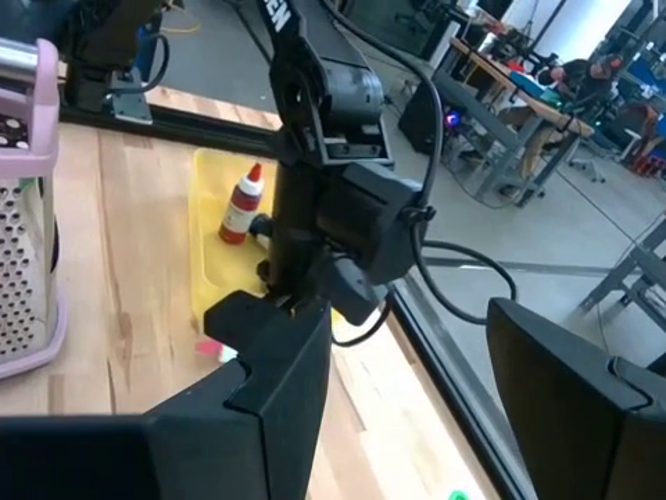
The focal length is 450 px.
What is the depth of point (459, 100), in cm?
362.9
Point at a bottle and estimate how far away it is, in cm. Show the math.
Location: (244, 200)
Edge pixels: (229, 243), (258, 162)
Apparent size = √((258 − 229)² + (243 − 162)²) = 86 px
Actual size ≈ 11.1 cm
Depth = focal length × actual size / apparent size = 450 × 11.1 / 86 = 58.1 cm
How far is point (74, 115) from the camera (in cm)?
63.2
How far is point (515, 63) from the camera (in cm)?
380.6
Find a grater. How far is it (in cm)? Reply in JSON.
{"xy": [0, 314], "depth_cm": 32.2}
